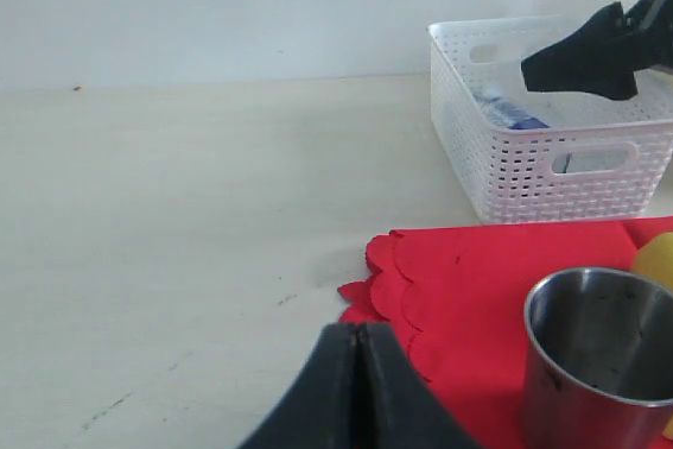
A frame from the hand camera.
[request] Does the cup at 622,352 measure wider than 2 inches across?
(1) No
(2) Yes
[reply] (2) Yes
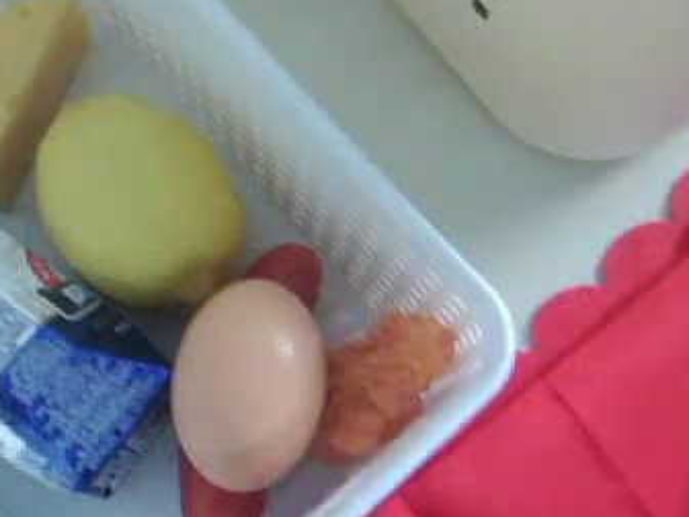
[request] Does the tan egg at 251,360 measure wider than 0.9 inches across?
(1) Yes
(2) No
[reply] (1) Yes
